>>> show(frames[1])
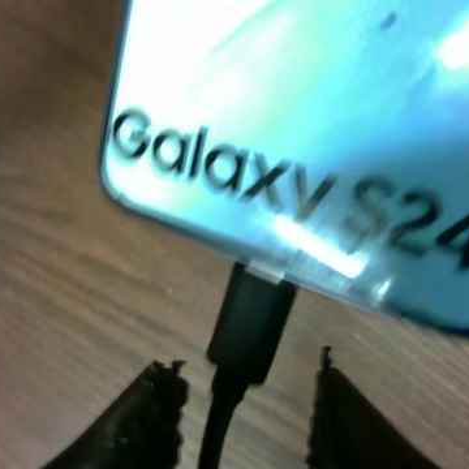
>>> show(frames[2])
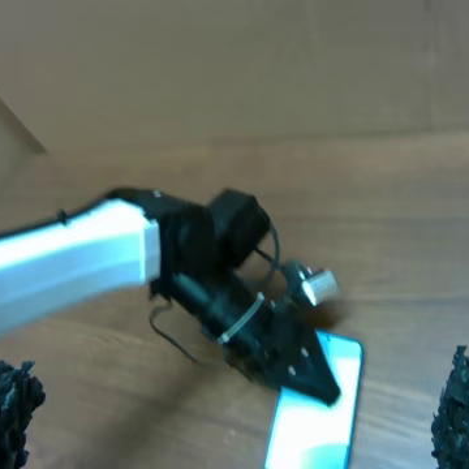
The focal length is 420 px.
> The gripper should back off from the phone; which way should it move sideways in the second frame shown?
left
